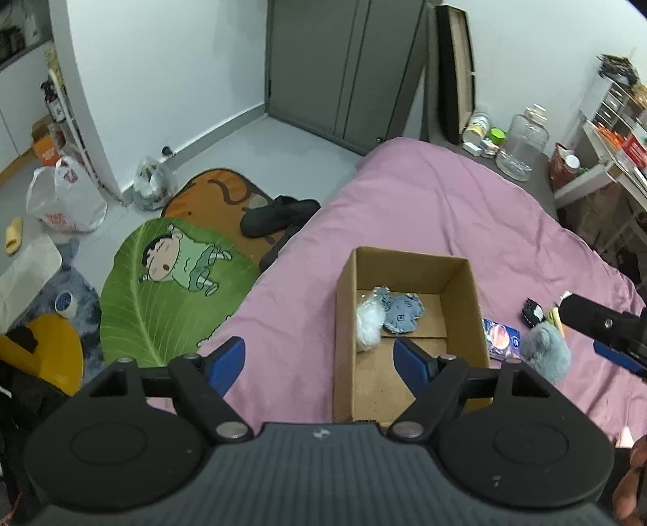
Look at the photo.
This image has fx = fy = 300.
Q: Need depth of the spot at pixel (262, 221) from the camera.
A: About 101.6 centimeters
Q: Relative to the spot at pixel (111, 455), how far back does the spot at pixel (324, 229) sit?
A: About 43.9 centimeters
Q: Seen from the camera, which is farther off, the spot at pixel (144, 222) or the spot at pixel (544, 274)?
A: The spot at pixel (144, 222)
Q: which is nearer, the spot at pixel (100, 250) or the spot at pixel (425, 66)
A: The spot at pixel (425, 66)
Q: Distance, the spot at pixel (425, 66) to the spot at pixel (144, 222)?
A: About 108.8 centimeters
